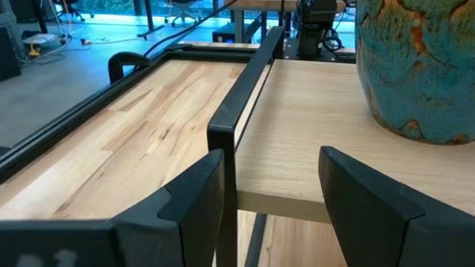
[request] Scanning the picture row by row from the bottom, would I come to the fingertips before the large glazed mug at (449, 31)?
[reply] Yes.
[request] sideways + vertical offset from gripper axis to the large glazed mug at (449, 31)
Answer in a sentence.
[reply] Aligning the claw with the large glazed mug at (449, 31) in the gripper's own frame takes 7.4 cm right and 4.3 cm up.
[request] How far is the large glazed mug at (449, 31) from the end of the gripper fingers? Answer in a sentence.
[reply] The distance separating the large glazed mug at (449, 31) from the fingertips is 9.1 cm.
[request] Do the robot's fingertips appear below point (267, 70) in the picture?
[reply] Yes.
